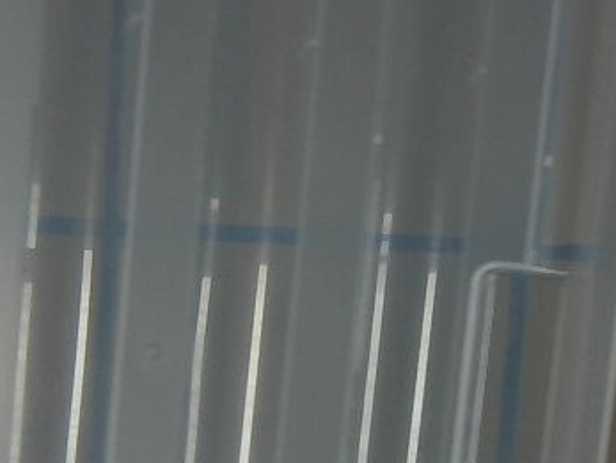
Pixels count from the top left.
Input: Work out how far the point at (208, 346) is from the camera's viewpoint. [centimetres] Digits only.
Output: 49.8
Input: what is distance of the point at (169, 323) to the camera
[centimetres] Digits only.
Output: 49.8
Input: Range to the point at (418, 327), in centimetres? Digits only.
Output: 49.2
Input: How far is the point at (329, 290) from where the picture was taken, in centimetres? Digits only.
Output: 49.4
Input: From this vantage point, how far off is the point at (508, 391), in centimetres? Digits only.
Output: 49.1
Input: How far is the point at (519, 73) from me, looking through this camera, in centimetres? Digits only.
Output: 48.4
